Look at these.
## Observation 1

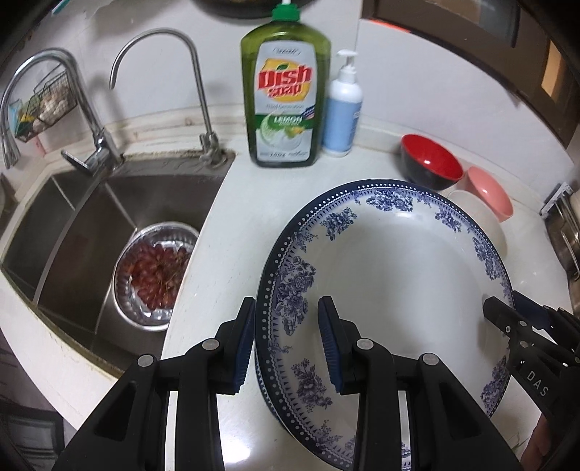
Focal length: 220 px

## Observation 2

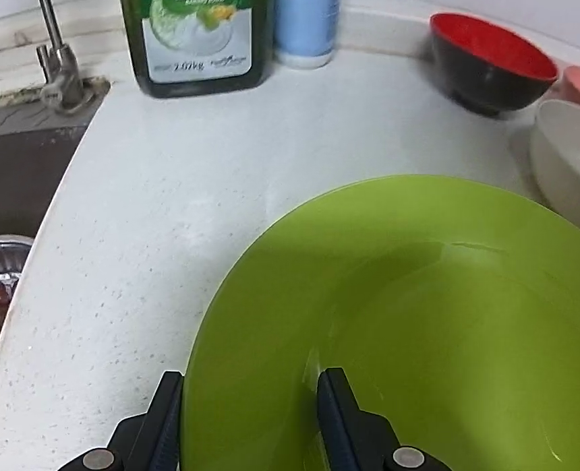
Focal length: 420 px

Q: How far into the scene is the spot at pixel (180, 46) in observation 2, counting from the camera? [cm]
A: 26.3
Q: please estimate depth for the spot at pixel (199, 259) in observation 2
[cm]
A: 20.4
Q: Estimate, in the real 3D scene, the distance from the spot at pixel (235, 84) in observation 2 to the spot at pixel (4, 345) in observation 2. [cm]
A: 24.0
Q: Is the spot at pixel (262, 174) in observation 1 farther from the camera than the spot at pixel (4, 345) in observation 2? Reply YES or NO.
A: YES
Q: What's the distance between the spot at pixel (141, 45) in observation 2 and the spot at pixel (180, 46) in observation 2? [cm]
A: 2.9
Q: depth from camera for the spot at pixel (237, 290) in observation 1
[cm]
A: 22.3
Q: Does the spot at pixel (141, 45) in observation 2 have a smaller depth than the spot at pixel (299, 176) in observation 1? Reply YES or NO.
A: YES
